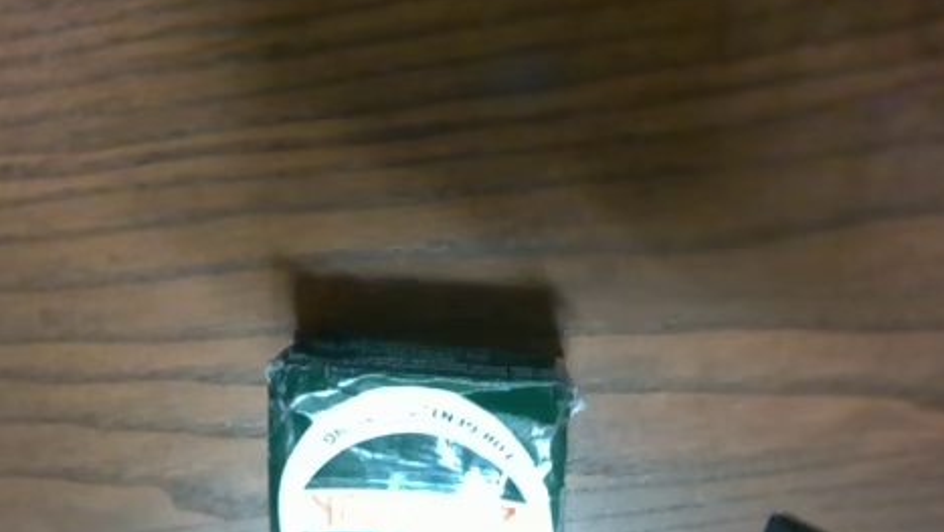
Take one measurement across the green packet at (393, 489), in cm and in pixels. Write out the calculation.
Real size ≈ 5.9 cm
Endpoints: (272, 481), (560, 501)
Size in the image = √((560 - 272)² + (501 - 481)²) = 289 px
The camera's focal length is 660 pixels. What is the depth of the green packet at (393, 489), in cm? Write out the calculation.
Depth = focal length × real size / size in the image = 660 × 5.9 / 289 = 13.5 cm
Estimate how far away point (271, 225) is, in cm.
15.1
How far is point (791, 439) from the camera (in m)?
0.153
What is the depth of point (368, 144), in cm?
14.6
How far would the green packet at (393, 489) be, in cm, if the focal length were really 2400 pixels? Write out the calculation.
Depth = focal length × real size / size in the image = 2400 × 5.9 / 289 = 49.0 cm
